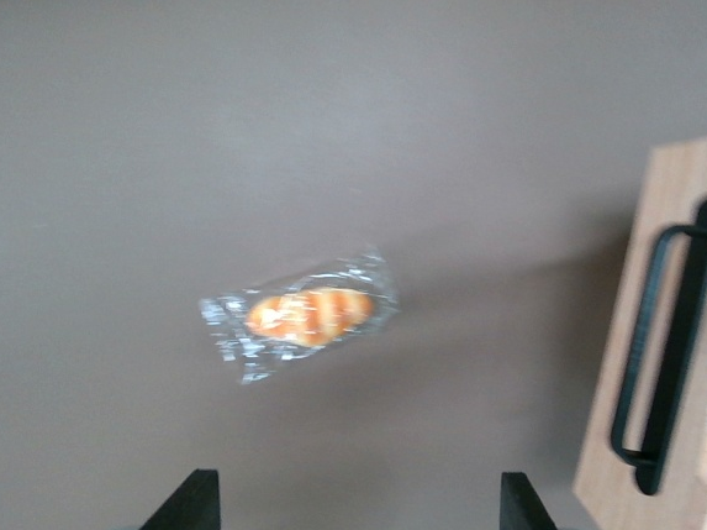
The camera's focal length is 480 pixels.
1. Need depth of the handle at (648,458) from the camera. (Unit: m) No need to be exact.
0.32 m
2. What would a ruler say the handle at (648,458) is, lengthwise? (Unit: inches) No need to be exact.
6 in
